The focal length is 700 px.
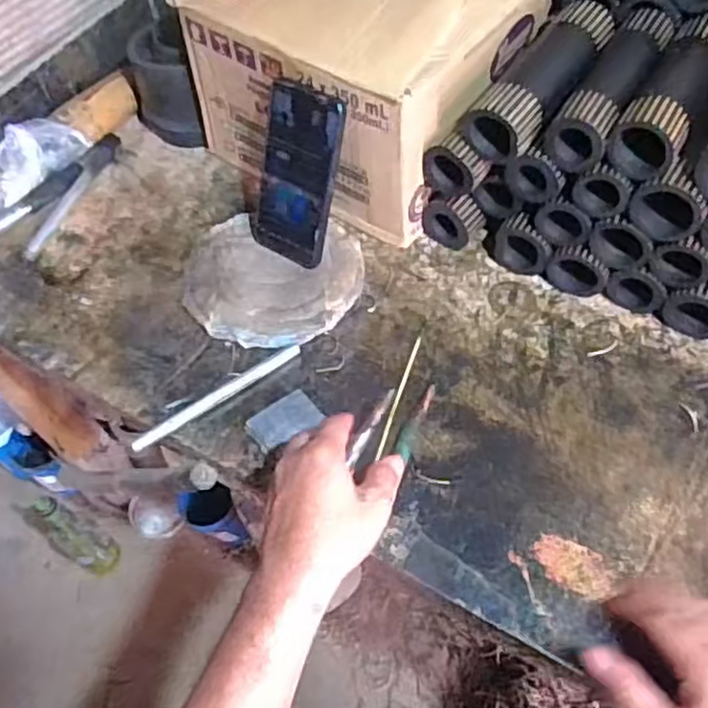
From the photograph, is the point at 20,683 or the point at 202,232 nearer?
the point at 202,232

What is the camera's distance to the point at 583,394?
604 millimetres

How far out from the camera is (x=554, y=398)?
0.603 metres

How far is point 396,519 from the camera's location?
1.791ft

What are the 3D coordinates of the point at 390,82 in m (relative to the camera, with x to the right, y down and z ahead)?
(0.030, -0.218, 0.558)

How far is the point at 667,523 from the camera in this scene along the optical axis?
535mm

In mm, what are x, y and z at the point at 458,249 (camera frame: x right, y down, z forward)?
(105, -104, 692)

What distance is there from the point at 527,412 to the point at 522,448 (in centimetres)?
3.5

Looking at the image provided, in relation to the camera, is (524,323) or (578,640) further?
(524,323)

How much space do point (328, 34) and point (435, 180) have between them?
0.155 meters

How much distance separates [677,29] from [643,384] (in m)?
0.322

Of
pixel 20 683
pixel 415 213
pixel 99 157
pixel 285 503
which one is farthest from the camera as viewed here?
pixel 20 683

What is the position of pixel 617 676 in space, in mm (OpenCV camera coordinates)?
(164, 200, 432)

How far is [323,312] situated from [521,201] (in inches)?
8.33

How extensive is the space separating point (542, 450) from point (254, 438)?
239 millimetres

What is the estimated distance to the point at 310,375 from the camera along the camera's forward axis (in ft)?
2.045

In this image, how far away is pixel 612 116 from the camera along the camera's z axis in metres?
0.539

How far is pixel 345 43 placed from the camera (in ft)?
1.914

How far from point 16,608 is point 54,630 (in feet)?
0.233

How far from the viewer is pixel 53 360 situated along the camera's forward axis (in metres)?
0.646

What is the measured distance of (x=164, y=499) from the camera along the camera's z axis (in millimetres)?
1112

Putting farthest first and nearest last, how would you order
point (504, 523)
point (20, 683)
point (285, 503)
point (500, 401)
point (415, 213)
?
1. point (20, 683)
2. point (415, 213)
3. point (500, 401)
4. point (504, 523)
5. point (285, 503)
